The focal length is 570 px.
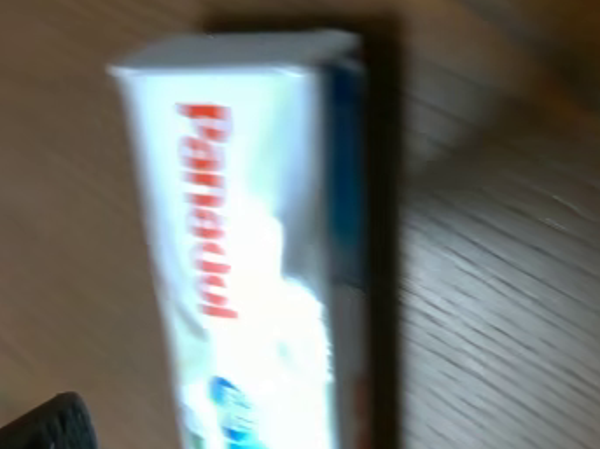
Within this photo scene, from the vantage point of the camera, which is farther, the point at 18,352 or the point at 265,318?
the point at 18,352

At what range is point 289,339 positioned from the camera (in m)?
0.12

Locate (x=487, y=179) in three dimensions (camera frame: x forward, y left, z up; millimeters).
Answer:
(113, -39, 9)

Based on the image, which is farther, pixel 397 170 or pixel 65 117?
pixel 65 117

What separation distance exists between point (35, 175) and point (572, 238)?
0.564 ft

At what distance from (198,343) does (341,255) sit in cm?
4.2

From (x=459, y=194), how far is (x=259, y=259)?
44 mm

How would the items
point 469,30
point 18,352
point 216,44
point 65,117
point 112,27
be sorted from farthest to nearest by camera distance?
point 18,352
point 65,117
point 112,27
point 216,44
point 469,30

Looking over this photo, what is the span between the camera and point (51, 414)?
87 mm

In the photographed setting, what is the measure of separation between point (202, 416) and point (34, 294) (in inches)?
4.51

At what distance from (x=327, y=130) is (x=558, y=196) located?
4.7 centimetres

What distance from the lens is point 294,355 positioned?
0.12 m

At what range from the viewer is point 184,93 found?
11.6cm

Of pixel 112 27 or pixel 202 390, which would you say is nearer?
pixel 202 390

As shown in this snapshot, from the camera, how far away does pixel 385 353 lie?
0.14 metres

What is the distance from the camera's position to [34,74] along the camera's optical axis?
0.608 feet

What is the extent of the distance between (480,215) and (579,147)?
0.02 m

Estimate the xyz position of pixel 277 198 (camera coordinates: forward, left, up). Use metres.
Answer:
(0.112, 0.004, 0.005)

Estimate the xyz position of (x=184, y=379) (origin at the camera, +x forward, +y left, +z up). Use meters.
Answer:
(0.143, 0.027, -0.038)

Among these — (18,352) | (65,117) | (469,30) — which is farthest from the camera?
(18,352)

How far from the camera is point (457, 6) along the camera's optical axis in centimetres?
10.6

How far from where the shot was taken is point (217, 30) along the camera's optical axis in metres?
0.14

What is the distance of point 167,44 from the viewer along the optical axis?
0.13 metres
